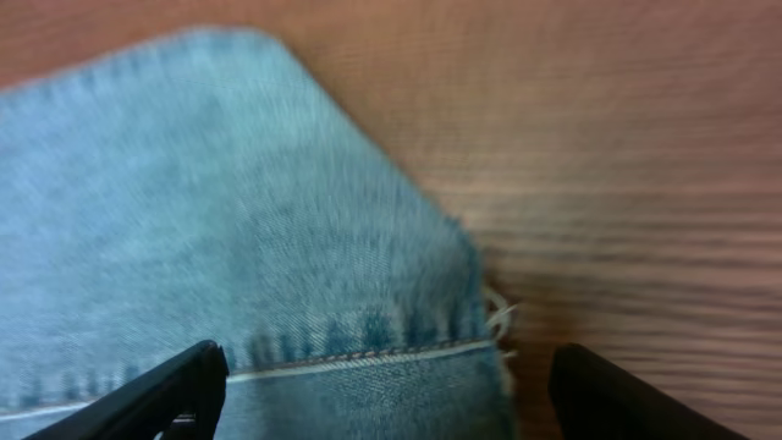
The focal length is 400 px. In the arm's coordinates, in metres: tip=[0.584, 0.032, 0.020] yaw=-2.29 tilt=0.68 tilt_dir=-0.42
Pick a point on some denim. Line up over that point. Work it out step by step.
Denim: pixel (213, 219)
Spot straight below the gripper: (404, 353)
Error right in the image ≈ -0.072 m
Error up in the image ≈ 0.044 m
Image right, in the arm's axes = (cos(yaw), sin(yaw)) = (cos(-2.29), sin(-2.29)) = (-0.659, -0.752)
Image up, in the arm's axes = (-sin(yaw), cos(yaw)) = (0.752, -0.659)
Move = error right × image right + error up × image up = -0.072 × (-0.659, -0.752) + 0.044 × (0.752, -0.659) = (0.081, 0.025) m
New position = tip + move = (0.584, 0.032) + (0.081, 0.025) = (0.665, 0.057) m
Length of the move = √(0.081² + 0.025²) = 0.085 m
Lined up to begin with (within 0.02 m)? 0.085 ≥ 0.02, so no
